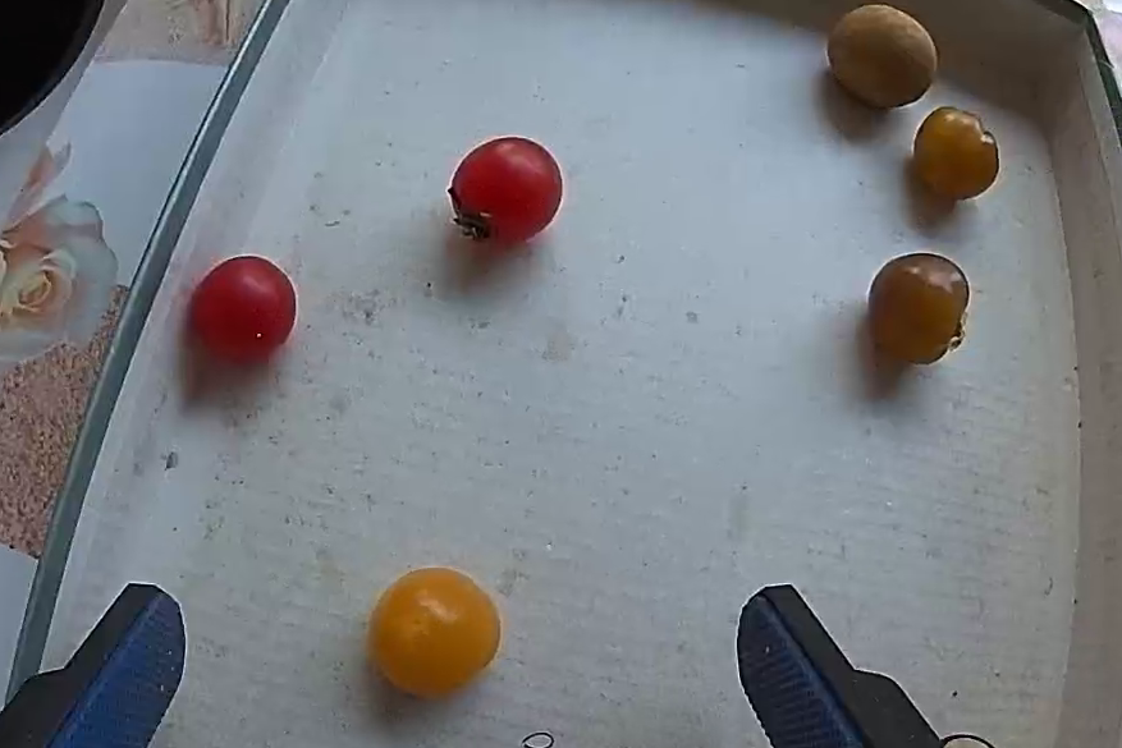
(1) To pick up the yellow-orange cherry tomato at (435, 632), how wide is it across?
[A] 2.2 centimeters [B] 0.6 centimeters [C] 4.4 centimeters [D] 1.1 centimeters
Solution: [A]
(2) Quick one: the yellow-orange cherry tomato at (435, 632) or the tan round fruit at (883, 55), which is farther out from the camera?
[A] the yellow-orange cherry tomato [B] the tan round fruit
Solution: [B]
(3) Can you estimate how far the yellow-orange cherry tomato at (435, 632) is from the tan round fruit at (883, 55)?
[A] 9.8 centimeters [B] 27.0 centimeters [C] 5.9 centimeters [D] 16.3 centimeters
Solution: [D]
